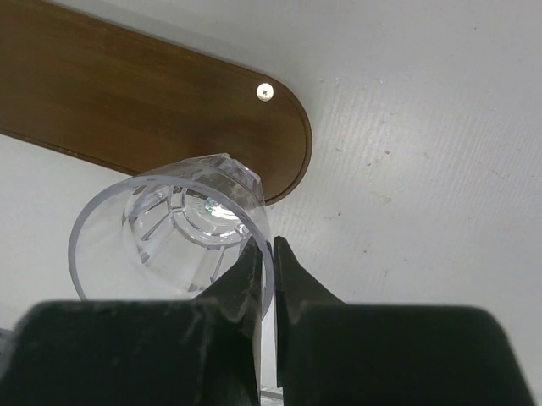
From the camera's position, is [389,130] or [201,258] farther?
[389,130]

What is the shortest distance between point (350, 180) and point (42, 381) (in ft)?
0.845

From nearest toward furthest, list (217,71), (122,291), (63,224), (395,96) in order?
(122,291) < (217,71) < (395,96) < (63,224)

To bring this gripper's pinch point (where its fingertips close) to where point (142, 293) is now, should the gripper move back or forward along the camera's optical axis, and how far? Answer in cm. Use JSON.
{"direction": "forward", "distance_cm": 2.1}

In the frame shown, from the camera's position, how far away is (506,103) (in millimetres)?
242

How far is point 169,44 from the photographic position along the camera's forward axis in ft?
0.723

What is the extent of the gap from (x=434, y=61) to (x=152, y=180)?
0.216m

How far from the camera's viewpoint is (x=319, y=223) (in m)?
0.285

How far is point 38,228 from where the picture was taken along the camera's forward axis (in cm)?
30.6

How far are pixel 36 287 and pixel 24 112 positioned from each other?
0.183m

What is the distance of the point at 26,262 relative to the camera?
0.320m

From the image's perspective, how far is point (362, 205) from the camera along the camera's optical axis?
10.90 inches

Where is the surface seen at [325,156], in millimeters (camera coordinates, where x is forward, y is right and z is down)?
(265, 43, -40)

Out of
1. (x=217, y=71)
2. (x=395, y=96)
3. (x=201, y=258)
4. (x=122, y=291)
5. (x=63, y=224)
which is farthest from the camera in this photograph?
(x=63, y=224)

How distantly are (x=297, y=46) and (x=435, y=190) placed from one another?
158mm

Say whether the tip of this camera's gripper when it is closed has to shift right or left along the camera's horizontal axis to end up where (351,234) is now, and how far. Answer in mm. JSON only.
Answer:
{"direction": "right", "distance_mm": 70}

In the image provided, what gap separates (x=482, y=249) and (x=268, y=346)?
10.41 inches

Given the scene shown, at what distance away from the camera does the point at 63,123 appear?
245 millimetres

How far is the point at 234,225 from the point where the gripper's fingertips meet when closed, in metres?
0.065

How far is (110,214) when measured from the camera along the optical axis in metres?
0.155

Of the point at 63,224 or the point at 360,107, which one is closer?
the point at 360,107

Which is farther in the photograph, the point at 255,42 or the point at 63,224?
the point at 63,224

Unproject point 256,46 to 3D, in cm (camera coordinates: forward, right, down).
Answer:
(24.1, -1.2, -11.7)

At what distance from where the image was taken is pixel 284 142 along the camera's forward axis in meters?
0.238

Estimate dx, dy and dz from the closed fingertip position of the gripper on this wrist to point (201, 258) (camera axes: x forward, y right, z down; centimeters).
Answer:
(4.9, -4.1, 1.4)

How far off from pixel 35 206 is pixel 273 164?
22.6cm

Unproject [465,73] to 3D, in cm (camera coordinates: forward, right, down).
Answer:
(23.7, 14.0, -9.6)
